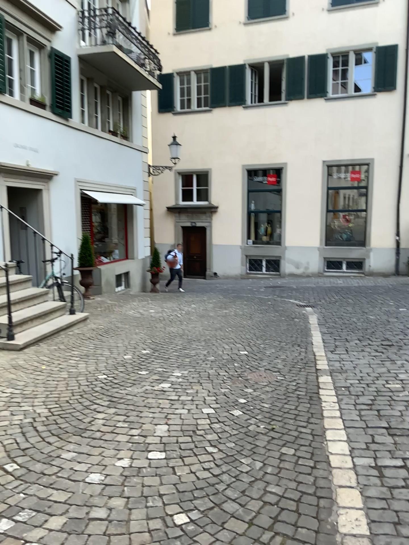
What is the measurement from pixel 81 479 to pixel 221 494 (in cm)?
83

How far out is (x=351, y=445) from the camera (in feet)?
10.2

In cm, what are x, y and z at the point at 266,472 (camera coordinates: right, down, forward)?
(37, 123, 276)

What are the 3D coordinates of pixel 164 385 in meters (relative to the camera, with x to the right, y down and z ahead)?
(-0.40, 1.10, 4.35)

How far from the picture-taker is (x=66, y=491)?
2.52 m

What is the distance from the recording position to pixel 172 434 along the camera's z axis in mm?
3264

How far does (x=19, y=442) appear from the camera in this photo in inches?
123

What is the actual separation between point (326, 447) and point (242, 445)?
57 cm

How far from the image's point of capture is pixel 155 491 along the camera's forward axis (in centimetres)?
252

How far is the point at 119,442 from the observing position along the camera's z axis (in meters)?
3.12

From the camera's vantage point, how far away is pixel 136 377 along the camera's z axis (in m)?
4.59

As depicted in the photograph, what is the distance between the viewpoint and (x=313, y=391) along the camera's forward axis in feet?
13.7

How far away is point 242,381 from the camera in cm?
449

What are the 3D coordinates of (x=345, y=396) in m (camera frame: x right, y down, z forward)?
(1.25, 1.12, 4.06)
